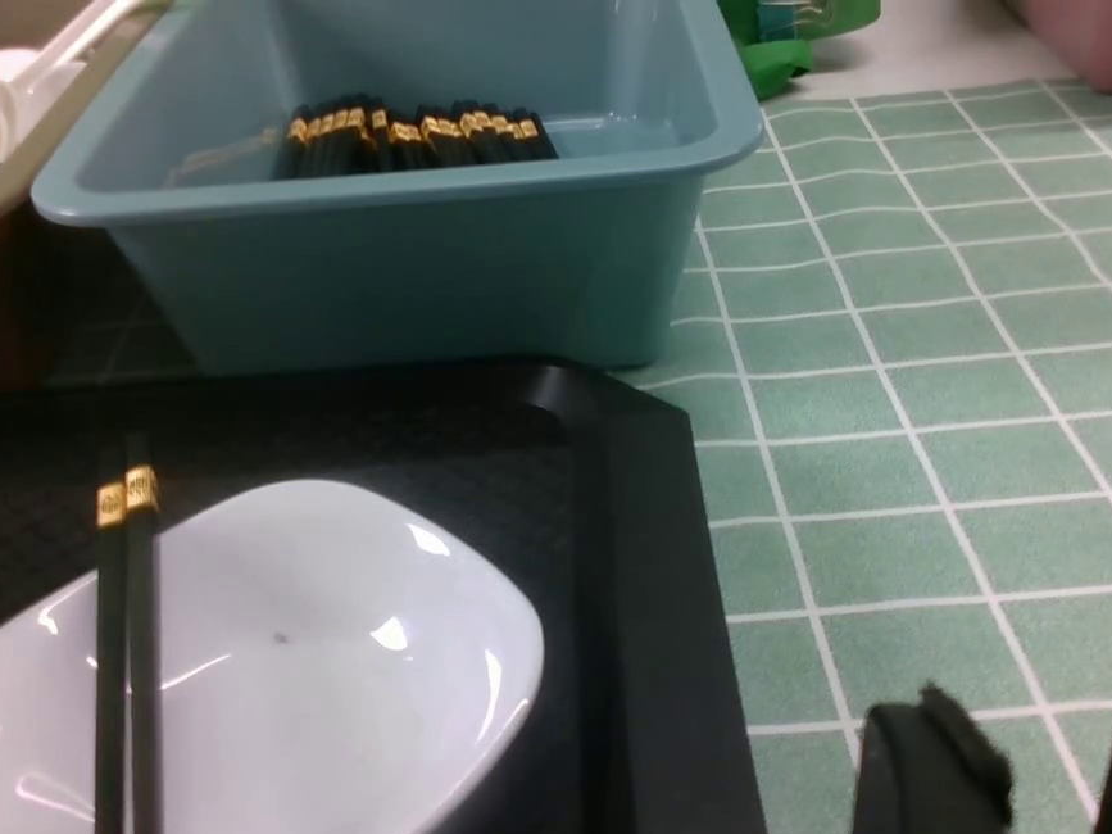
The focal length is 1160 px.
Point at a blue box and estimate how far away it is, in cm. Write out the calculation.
Position in the image: (414, 270)
Edge pixels: (33, 186), (703, 186)
Size in the image = 703 − 33 = 670 px
Real size ≈ 21.1 cm
Depth = focal length × real size / size in the image = 1160 × 21.1 / 670 = 36.5 cm
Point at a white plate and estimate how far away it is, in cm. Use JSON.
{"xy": [323, 667], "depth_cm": 30.9}
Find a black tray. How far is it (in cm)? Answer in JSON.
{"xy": [643, 578], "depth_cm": 29.2}
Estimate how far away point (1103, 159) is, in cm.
54.5
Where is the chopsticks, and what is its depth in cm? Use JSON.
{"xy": [144, 670], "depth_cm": 30.0}
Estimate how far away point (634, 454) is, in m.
0.334
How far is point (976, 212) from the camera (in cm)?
51.0
